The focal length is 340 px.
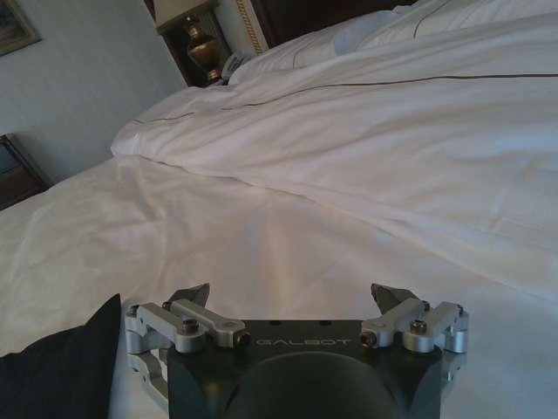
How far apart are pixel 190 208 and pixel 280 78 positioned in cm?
33.8

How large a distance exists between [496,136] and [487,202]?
0.221 ft

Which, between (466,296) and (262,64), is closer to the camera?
(466,296)

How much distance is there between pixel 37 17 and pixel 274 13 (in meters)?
2.19

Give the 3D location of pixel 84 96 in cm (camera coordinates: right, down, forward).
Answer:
(-169.6, -103.4, 301.5)

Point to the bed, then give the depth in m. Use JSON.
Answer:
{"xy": [349, 174], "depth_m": 0.347}

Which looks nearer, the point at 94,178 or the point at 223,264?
the point at 223,264

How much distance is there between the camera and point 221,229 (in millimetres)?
466

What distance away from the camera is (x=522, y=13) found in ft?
2.09

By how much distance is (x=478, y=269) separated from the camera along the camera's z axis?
0.817 feet

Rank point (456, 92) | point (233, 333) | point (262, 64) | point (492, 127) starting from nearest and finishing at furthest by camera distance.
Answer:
1. point (233, 333)
2. point (492, 127)
3. point (456, 92)
4. point (262, 64)

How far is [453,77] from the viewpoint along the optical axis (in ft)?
1.21

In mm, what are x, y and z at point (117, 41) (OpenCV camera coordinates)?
(-1420, -1543, 3053)

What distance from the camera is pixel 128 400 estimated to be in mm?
284

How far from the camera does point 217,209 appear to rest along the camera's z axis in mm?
529

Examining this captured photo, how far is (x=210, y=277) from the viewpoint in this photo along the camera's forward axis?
365 millimetres

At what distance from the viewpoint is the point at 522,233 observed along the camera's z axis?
0.22 metres

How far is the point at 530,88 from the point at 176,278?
396mm
